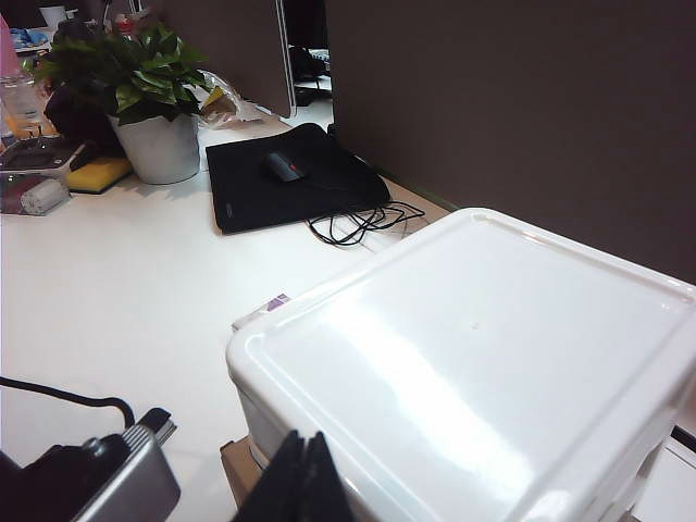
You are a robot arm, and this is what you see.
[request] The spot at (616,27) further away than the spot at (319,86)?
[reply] No
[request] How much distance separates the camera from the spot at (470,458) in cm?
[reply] About 15.4 centimetres
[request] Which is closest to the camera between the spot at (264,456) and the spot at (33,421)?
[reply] The spot at (264,456)
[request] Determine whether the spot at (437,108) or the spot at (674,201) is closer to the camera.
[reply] The spot at (674,201)
